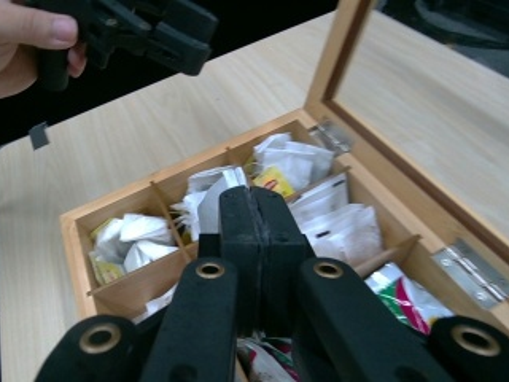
If this photo were flipped left to right, which half would the hinge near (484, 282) appear in, right or left?
=> left
In a coordinate system for this image where y increases upward, would the hinge get a lower y value than the lid?
=> yes
Ranked by vertical place in the image, with rank 1 nearest the top edge, which of the lid or the hinge has the lower-numbered rank?
=> the lid
Swinging the camera right or left: which one points it more away from the lid?
=> left
